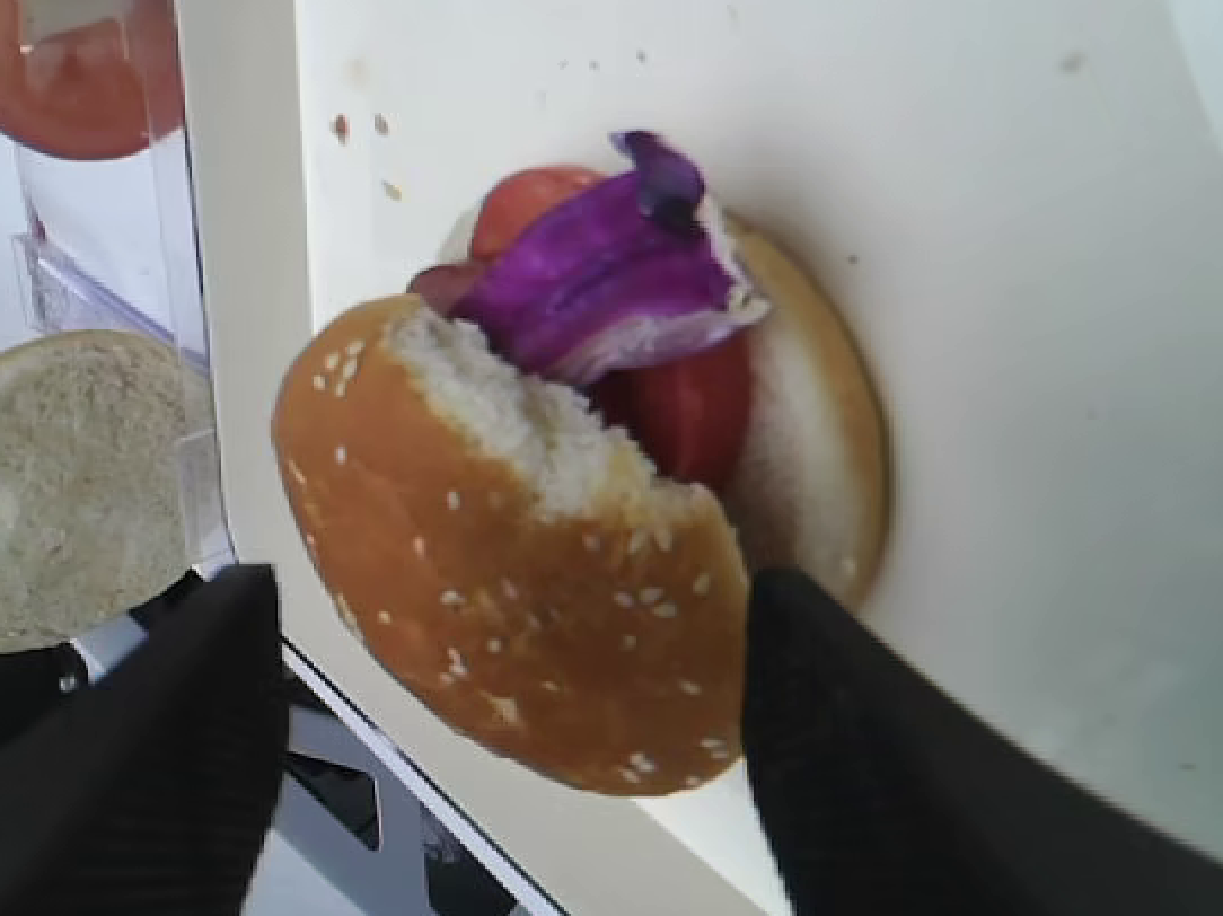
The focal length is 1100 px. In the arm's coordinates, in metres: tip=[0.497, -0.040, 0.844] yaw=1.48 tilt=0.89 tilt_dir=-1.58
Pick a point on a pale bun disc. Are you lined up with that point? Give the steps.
Pale bun disc: pixel (30, 529)
Spot straight below the gripper: (751, 524)
Error right in the picture ≈ -0.199 m
Error up in the picture ≈ -0.089 m
Picture right, in the arm's axes = (cos(yaw), sin(yaw)) = (cos(1.48), sin(1.48)) = (0.091, 0.996)
Picture up, in the arm's axes = (-sin(yaw), cos(yaw)) = (-0.996, 0.091)
Move = error right · picture right + error up · picture up = -0.199 · (0.091, 0.996) + (-0.089) · (-0.996, 0.091) = (0.071, -0.206) m
New position = tip + move = (0.497, -0.040) + (0.071, -0.206) = (0.568, -0.246) m
Distance to move = √(0.071² + (-0.206)²) = 0.218 m
Lined up (within 0.02 m)? 0.218 ≥ 0.02, so no
